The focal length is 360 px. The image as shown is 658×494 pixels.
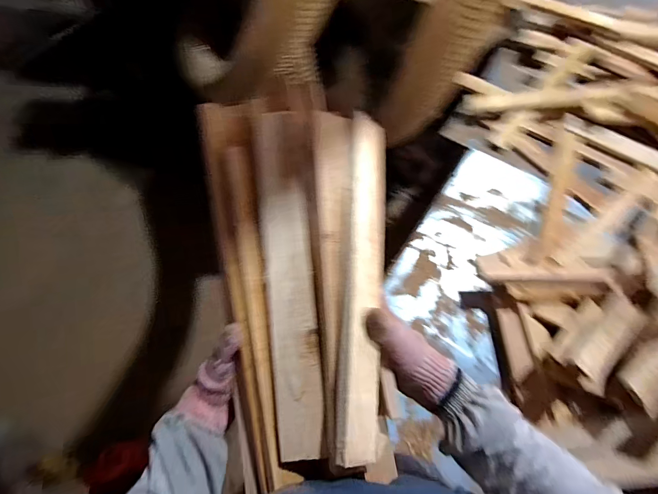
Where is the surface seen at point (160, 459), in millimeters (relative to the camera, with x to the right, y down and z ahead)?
(-179, 225, 379)

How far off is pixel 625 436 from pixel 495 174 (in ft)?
2.19

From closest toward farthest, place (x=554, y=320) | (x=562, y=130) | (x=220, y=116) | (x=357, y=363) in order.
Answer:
1. (x=357, y=363)
2. (x=220, y=116)
3. (x=554, y=320)
4. (x=562, y=130)

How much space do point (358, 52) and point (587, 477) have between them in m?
1.20

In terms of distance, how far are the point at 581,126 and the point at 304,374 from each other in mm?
1096

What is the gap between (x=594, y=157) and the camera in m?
1.01

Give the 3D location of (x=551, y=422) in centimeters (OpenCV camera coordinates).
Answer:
(43.7, 34.4, 70.2)

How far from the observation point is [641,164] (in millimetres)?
962

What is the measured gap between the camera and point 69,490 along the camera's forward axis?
30.79 inches

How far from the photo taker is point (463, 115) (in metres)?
1.06

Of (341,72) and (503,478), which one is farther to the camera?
(341,72)

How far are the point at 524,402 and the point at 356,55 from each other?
1.09m

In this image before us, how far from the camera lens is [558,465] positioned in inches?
13.62

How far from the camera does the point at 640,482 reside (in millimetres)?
607

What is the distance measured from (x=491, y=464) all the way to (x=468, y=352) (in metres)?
0.45

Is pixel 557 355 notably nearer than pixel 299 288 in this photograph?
No

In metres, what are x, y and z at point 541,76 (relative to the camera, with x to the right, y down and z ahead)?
(0.636, -0.510, 1.070)

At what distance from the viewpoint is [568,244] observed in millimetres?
860

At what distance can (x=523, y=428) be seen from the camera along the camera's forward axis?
384 mm

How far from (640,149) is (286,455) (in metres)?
1.18

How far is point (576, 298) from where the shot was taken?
2.519ft

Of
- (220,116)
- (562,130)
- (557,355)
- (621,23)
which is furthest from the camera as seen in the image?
(621,23)

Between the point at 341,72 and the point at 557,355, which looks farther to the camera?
the point at 341,72
